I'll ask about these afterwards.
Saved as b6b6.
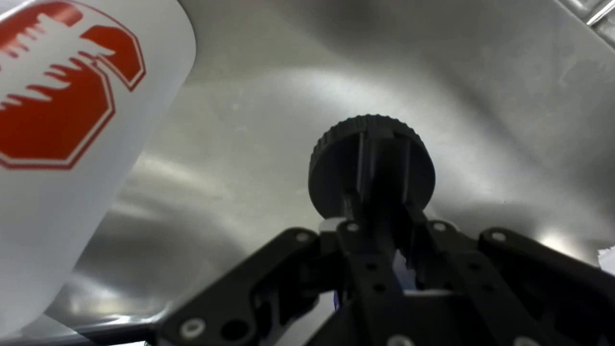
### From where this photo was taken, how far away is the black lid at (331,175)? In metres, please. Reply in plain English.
The camera is separated from the black lid at (331,175) by 0.181 m.

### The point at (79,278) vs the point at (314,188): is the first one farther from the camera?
Yes.

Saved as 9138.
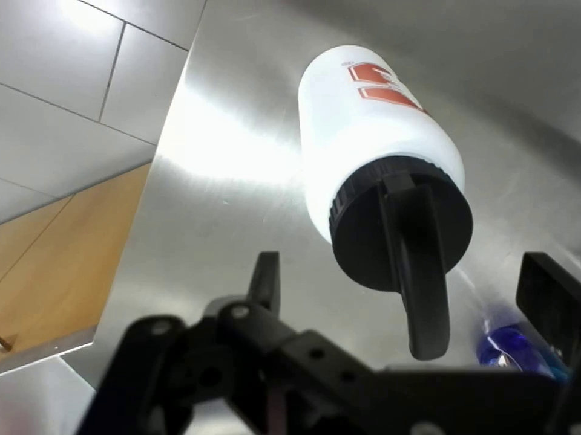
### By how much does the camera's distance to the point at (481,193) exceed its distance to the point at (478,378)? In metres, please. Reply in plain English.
Relative to the camera, the point at (481,193) is deeper than the point at (478,378) by 0.388 m.

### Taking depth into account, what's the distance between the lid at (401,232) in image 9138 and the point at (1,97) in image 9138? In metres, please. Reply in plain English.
The actual distance between the lid at (401,232) in image 9138 and the point at (1,97) in image 9138 is close to 1.447 m.

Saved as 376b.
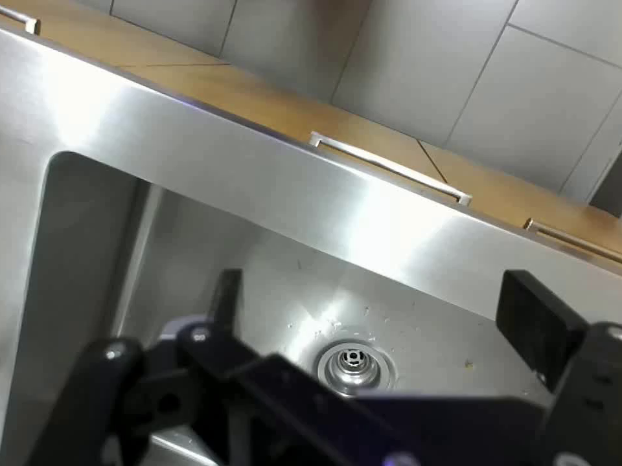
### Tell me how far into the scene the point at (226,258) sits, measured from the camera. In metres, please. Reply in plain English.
From the viewpoint of this photo, the point at (226,258) is 0.679 m away.

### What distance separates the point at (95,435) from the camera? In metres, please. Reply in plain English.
From the viewpoint of this photo, the point at (95,435) is 0.080 m away.

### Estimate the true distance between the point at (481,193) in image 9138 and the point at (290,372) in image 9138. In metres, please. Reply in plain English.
The vector from the point at (481,193) in image 9138 to the point at (290,372) in image 9138 has a length of 0.448 m.

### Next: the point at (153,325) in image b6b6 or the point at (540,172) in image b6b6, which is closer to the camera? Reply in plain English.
Between the point at (540,172) in image b6b6 and the point at (153,325) in image b6b6, the nearer to the camera turns out to be the point at (540,172) in image b6b6.

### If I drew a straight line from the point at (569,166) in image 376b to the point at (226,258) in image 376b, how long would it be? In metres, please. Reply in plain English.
The distance from the point at (569,166) in image 376b to the point at (226,258) in image 376b is 0.662 m.

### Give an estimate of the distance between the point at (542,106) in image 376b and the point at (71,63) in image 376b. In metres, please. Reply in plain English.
Measured point to point, the point at (542,106) in image 376b and the point at (71,63) in image 376b are 0.797 m apart.

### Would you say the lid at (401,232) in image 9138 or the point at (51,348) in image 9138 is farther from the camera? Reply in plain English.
Comparing how far the lid at (401,232) in image 9138 and the point at (51,348) in image 9138 are from the camera, the farther is the point at (51,348) in image 9138.

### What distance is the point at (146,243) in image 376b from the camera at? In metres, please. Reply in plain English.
The point at (146,243) in image 376b appears at a camera distance of 0.676 m.

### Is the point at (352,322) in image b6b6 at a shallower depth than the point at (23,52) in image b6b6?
Yes.

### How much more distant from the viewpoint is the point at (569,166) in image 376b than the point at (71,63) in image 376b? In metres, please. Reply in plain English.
Seen from the camera, the point at (569,166) in image 376b lies further off than the point at (71,63) in image 376b by about 0.530 m.

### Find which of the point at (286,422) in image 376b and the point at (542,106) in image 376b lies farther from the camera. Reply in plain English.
Depth comparison of the point at (286,422) in image 376b and the point at (542,106) in image 376b: the farther is the point at (542,106) in image 376b.

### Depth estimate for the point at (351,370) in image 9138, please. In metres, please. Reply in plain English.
The point at (351,370) in image 9138 is at a depth of 0.086 m.

